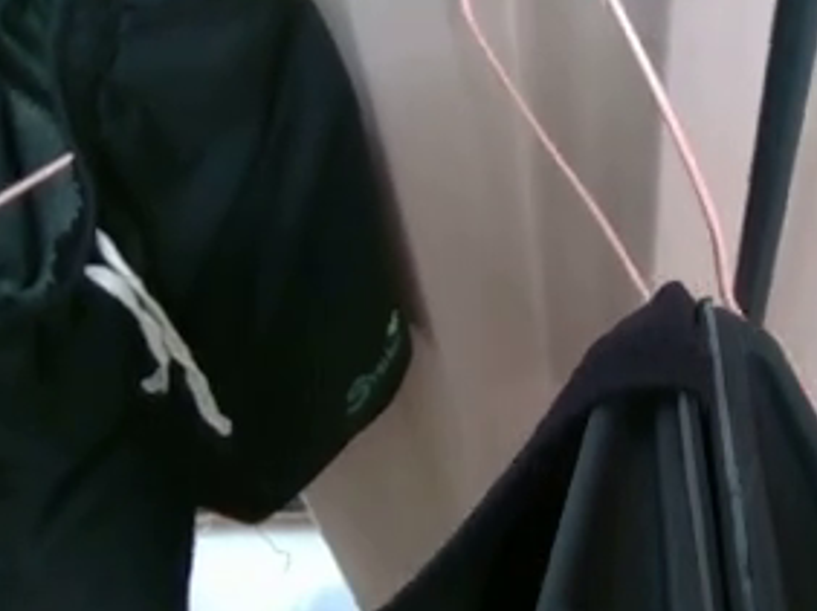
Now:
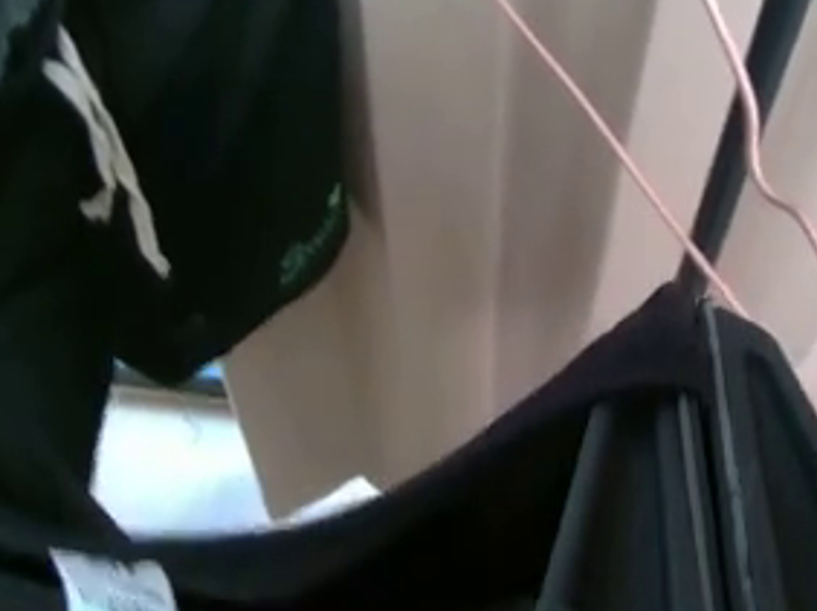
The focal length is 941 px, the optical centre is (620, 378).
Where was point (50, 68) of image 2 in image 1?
[93, 271]
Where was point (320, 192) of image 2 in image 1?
[376, 325]
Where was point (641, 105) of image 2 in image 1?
[665, 188]
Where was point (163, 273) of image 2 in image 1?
[225, 431]
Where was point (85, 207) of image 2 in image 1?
[145, 385]
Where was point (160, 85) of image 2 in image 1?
[203, 257]
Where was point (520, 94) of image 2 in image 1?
[546, 193]
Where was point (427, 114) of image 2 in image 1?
[459, 229]
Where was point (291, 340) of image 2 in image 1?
[362, 459]
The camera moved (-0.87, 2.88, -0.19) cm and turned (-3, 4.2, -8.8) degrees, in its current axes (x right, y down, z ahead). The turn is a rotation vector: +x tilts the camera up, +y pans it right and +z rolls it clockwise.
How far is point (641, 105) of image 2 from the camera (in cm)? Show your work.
Match in image 1: (665, 188)
Lens distortion: small
With the camera's turn undone = (665, 188) rotated by (3, -4.2, 8.8) degrees = (629, 141)
Disparity in y = 141 - 105 = 36 px
Pixels from centre = 141 - 378 = -237 px
Depth = (focal length × move down - pixels from centre × move ahead) / disparity = (941 × 2.88 - (-237) × (-0.19)) / 36 = (2710.08 - 45.03) / 36 = 2665.05 / 36 = 74.0 cm
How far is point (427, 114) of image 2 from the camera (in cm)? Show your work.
Match in image 1: (459, 229)
Lens distortion: small
With the camera's turn undone = (459, 229) rotated by (3, -4.2, 8.8) degrees = (414, 147)
Disparity in y = 147 - 114 = 33 px
Pixels from centre = 147 - 378 = -231 px
Depth = (focal length × move down - pixels from centre × move ahead) / disparity = (941 × 2.88 - (-231) × (-0.19)) / 33 = (2710.08 - 43.89) / 33 = 2666.19 / 33 = 80.8 cm
